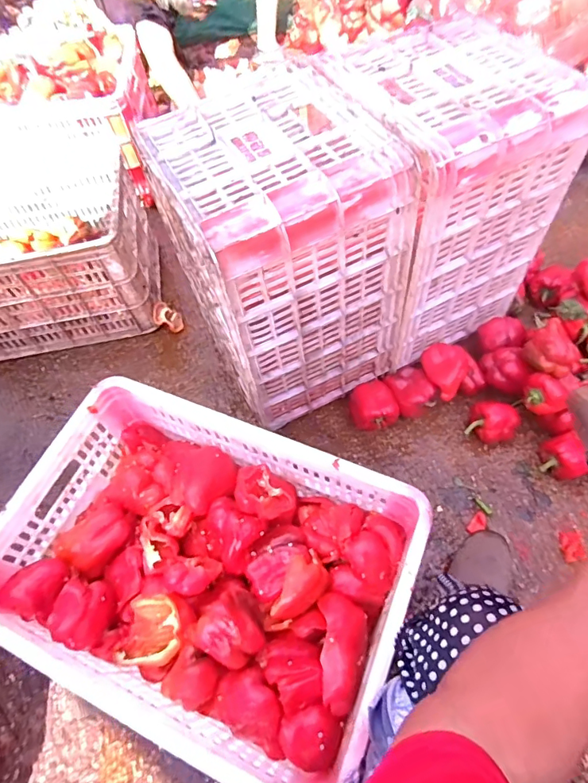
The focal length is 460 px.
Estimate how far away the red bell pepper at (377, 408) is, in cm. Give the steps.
Edge pixels: (364, 383), (381, 428)
True span ≈ 9.9 cm
Span in pixels = √((381 − 364)² + (428 − 383)²) = 48 px
Distance = focal length × true span / span in pixels = 460 × 9.9 / 48 = 94.9 cm
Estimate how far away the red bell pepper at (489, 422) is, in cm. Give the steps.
Edge pixels: (468, 423), (521, 423)
True span ≈ 10.3 cm
Span in pixels = 521 − 468 = 53 px
Distance = focal length × true span / span in pixels = 460 × 10.3 / 53 = 89.4 cm
